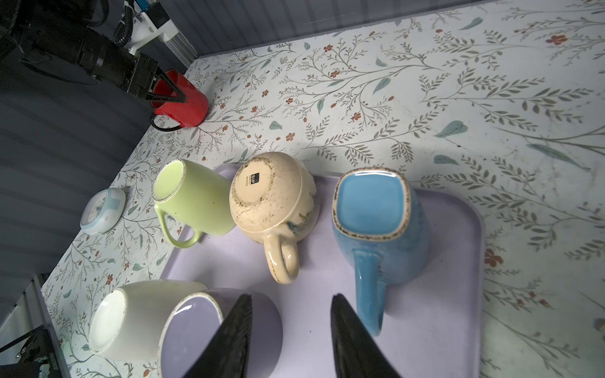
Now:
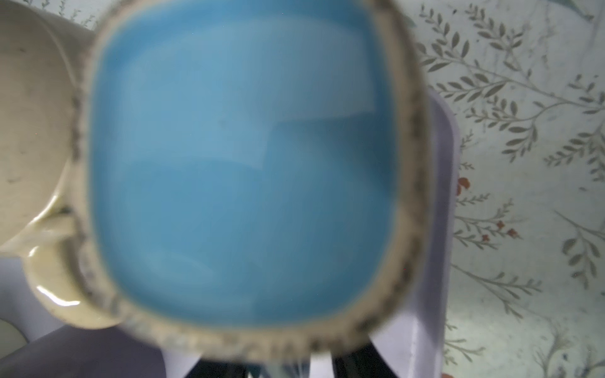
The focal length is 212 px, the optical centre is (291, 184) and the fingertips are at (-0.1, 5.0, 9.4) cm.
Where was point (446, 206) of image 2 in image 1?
[478, 267]
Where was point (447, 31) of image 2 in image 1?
[480, 169]
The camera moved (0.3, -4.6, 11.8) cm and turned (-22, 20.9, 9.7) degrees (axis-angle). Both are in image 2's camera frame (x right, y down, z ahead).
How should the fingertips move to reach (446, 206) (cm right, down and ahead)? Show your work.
Match in image 1: (478, 267)
Lens distortion: small
Without the rotation = (478, 267) rotated by (22, -20.9, -9.7) degrees = (368, 155)
Parallax in x = 368 − 446 = -78 px
Pixels from centre = 368 − 291 = 77 px
Depth = (focal length × move right − pixels from centre × move ahead) / parallax = (212 × 0.3 − 77 × 11.8) / (-78) = (63.6 − 908.6) / (-78) = -845 / (-78) = 10.8 cm
Right of the camera = (x − centre x) × depth / focal length = (446 − 291) × 10.8 / 212 = 7.9 cm
Down from the camera = (y − centre y) × depth / focal length = (206 − 184) × 10.8 / 212 = 1.1 cm
Offset = (right, down, depth) − fingertips = (7.9, 1.1, 10.8) − (-0.1, 5.0, 9.4) = (8.0, -3.9, 1.4) cm
Between the fingers? no
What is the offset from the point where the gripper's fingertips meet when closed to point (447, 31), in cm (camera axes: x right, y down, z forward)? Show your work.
Match in image 1: (480, 169)
Lens distortion: small
Without the rotation = (480, 169) rotated by (22, -20.9, -9.7) degrees = (374, 69)
Parallax in x = 374 − 447 = -73 px
Pixels from centre = 374 − 291 = 83 px
Depth = (focal length × move right − pixels from centre × move ahead) / parallax = (212 × 0.3 − 83 × 11.8) / (-73) = (63.6 − 979.4) / (-73) = -915.8 / (-73) = 12.5 cm
Right of the camera ≈ 9.2 cm
Down from the camera ≈ -8.5 cm
Offset = (right, down, depth) − fingertips = (9.2, -8.5, 12.5) − (-0.1, 5.0, 9.4) = (9.3, -13.5, 3.1) cm
Between the fingers? no
